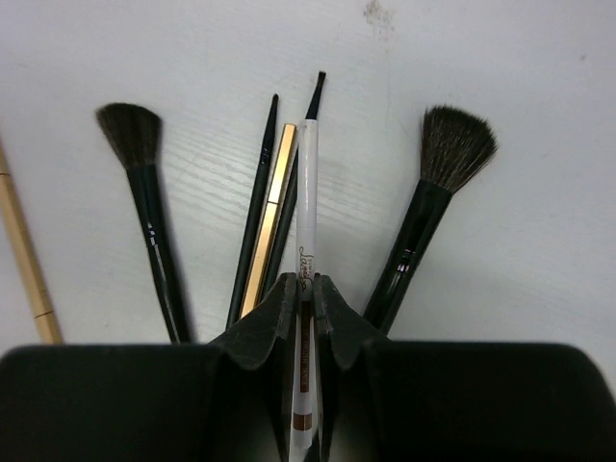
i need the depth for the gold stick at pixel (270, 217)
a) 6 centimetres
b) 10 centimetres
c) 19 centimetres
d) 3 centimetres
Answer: c)
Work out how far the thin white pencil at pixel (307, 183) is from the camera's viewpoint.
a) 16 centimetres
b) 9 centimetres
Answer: a)
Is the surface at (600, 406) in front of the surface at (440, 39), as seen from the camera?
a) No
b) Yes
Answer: b)
